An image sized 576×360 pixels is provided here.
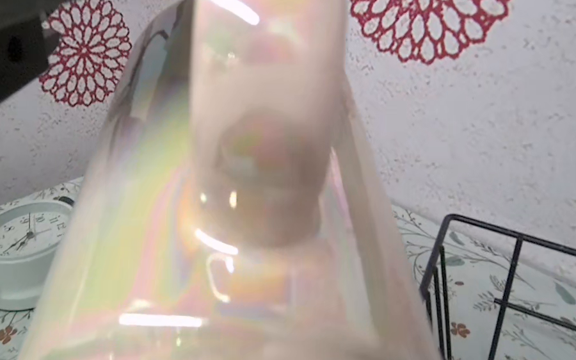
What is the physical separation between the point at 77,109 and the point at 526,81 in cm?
61.5

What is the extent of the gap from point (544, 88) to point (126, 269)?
531 mm

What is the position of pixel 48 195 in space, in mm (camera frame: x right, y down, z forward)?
(-341, 22, 564)

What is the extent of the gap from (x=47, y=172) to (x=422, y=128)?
0.568 m

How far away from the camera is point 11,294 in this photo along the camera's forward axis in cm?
38.7

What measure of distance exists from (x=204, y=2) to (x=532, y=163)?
54.9cm

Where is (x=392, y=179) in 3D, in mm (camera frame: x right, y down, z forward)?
(141, -3, 649)

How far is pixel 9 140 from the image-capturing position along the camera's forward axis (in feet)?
1.917

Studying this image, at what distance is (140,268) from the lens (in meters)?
0.062

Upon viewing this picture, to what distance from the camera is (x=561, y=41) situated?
472 mm

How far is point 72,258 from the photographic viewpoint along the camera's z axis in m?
0.069

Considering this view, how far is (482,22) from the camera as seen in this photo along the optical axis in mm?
509

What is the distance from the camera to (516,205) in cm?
55.5

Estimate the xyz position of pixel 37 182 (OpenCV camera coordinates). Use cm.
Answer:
(-40.6, 0.5, 63.9)

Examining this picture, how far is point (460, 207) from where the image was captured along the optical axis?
1.964 ft

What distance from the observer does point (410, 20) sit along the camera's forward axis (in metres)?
0.558

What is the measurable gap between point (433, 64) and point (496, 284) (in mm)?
245
